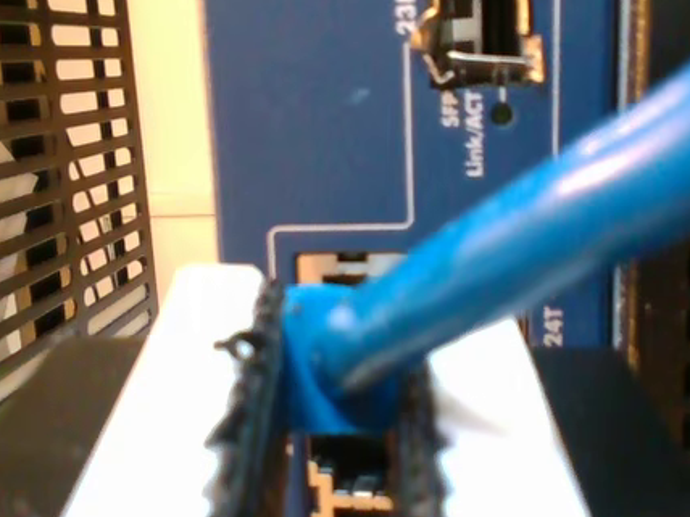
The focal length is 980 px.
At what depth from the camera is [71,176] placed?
420 millimetres

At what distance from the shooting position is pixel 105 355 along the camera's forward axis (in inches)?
3.47

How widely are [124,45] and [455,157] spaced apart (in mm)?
416

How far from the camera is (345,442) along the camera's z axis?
0.376ft

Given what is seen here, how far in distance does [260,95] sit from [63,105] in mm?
330

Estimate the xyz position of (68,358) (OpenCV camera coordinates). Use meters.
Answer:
(-0.025, 0.009, 0.088)

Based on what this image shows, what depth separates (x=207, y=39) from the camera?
105 millimetres

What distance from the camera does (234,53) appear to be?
10.5cm

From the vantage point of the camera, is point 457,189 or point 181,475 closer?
point 181,475

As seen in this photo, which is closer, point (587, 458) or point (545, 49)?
point (587, 458)

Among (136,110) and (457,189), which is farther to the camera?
(136,110)

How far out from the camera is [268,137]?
0.349 feet

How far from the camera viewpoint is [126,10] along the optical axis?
1.629 feet

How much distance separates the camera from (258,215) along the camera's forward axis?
0.356 ft

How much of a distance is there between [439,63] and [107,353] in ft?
0.146

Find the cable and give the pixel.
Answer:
(566,211)

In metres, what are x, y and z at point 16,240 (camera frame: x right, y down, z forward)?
(-0.122, -0.006, 0.371)

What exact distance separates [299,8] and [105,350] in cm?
4.1

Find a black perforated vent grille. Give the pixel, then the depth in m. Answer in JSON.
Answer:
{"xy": [34, 148], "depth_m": 0.387}

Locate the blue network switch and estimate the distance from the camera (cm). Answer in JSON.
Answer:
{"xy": [308, 116], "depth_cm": 10.5}
